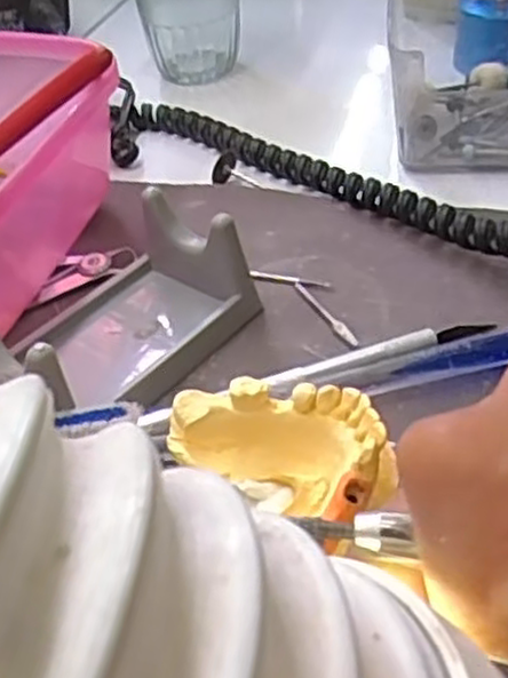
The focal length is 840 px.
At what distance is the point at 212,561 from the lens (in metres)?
0.08

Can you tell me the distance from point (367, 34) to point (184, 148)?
257mm

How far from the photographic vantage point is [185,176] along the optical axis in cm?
39.7

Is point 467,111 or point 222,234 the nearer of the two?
point 222,234

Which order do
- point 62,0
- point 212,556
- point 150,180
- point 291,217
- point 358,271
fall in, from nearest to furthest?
1. point 212,556
2. point 358,271
3. point 291,217
4. point 150,180
5. point 62,0

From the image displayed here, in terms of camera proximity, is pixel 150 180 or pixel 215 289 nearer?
pixel 215 289

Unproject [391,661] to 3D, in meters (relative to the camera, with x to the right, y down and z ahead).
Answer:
(0.014, 0.033, 0.088)

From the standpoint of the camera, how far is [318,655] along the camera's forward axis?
7.8 centimetres

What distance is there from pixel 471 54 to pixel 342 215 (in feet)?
0.49

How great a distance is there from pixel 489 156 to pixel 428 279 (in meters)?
0.09

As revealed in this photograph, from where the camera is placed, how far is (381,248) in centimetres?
34.3

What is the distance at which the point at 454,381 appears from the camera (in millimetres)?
277

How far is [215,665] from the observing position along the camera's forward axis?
0.224ft

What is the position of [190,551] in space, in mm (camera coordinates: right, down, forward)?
(-6, 19, 77)

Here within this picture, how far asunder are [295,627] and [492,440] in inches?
2.14

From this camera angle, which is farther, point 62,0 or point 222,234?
point 62,0

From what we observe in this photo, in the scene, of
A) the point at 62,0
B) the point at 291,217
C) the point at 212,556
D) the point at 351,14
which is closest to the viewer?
the point at 212,556

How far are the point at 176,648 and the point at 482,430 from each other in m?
0.07

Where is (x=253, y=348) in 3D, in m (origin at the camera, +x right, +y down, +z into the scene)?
(0.000, 0.003, 0.302)

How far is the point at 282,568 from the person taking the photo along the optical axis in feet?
0.28

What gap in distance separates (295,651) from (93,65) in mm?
286

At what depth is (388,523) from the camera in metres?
0.14

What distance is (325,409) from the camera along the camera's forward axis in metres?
0.23
